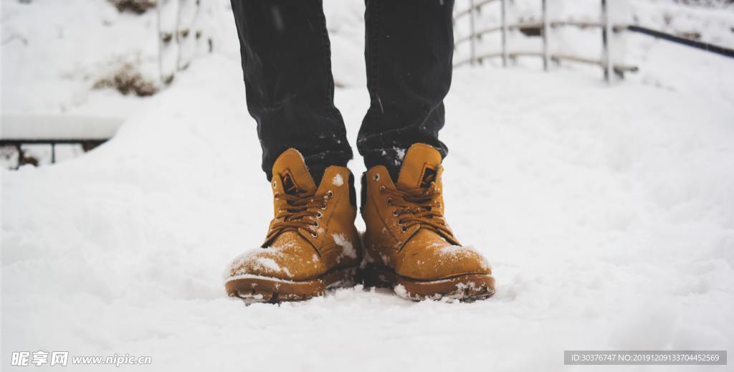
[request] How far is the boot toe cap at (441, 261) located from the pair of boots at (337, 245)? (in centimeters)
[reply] 16.1 centimeters
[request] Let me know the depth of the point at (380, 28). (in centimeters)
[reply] 73.0 centimeters
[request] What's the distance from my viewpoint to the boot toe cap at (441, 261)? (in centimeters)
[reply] 67.8 centimeters
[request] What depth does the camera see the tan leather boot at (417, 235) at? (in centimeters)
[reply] 73.5 centimeters
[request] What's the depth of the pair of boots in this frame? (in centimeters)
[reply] 76.0 centimeters
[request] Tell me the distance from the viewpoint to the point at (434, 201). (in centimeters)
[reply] 77.1 centimeters
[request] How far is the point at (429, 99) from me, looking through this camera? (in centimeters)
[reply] 74.7 centimeters
